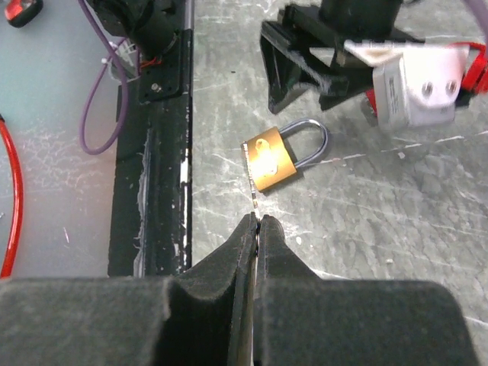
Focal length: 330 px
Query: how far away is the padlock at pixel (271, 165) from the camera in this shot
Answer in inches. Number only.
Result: 15.1
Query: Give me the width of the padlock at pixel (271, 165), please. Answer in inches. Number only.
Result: 2.3
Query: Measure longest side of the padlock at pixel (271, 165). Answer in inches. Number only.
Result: 4.0
